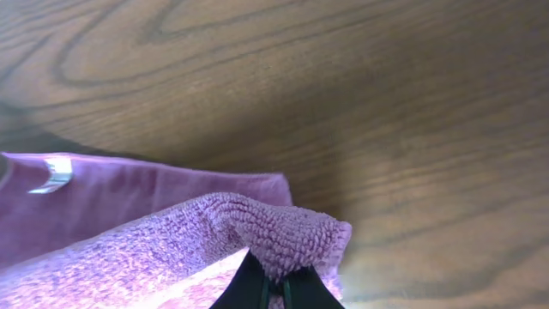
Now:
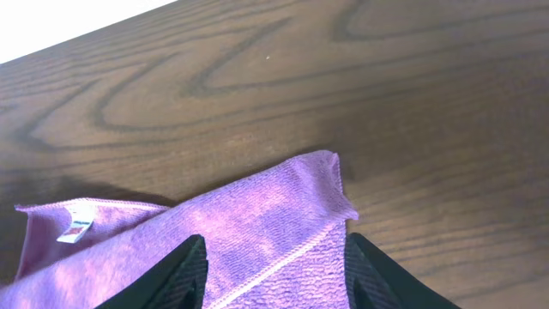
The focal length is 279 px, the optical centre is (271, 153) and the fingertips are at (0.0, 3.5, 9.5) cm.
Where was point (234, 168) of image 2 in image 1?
[195, 117]
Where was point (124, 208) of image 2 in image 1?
[102, 162]
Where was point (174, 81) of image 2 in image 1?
[130, 28]
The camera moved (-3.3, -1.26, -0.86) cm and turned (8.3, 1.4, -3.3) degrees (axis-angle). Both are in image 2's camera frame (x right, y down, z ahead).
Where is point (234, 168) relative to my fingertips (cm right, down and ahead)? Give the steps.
Same point in image 1: (195, 117)
Lens distortion: small
Corrected for the turn = (195, 117) rotated by (-8.3, -1.4, 3.3) degrees = (189, 153)
Parallax in x = 189 - 234 = -45 px
Pixels from centre = 189 - 271 = -82 px
Depth = (focal length * move right - pixels from centre * move ahead) / parallax = (279 * (-3.3) - (-82) * (-0.86)) / (-45) = (-920.7 - 70.52) / (-45) = -991.22 / (-45) = 22.0 cm
Right of the camera = (x - centre x) * depth / focal length = (234 - 271) * 22.0 / 279 = -2.9 cm
Down from the camera = (y - centre y) * depth / focal length = (168 - 153) * 22.0 / 279 = 1.2 cm
Offset = (right, down, depth) - fingertips = (-2.9, 1.2, 22.0) - (0.0, 3.5, 9.5) = (-2.9, -2.3, 12.5) cm
Between the fingers? no
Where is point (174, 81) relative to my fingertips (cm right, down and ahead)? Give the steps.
Same point in image 1: (130, 28)
Lens distortion: small
Corrected for the turn = (130, 28) rotated by (-8.3, -1.4, 3.3) degrees = (135, 65)
Parallax in x = 135 - 174 = -39 px
Pixels from centre = 135 - 271 = -136 px
Depth = (focal length * move right - pixels from centre * move ahead) / parallax = (279 * (-3.3) - (-136) * (-0.86)) / (-39) = (-920.7 - 116.96) / (-39) = -1037.66 / (-39) = 26.6 cm
Right of the camera = (x - centre x) * depth / focal length = (174 - 271) * 26.6 / 279 = -9.2 cm
Down from the camera = (y - centre y) * depth / focal length = (81 - 153) * 26.6 / 279 = -6.9 cm
Offset = (right, down, depth) - fingertips = (-9.2, -6.9, 26.6) - (0.0, 3.5, 9.5) = (-9.2, -10.4, 17.1) cm
Between the fingers? no
